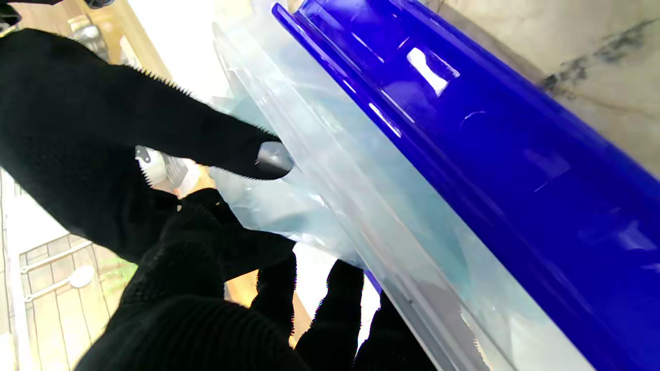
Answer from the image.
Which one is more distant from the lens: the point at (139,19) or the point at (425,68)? The point at (139,19)
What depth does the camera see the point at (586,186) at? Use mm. ~68 millimetres
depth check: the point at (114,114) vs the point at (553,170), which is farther The point at (114,114)
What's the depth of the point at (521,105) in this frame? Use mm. ~76 millimetres
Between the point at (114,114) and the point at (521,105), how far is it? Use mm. ~133 millimetres
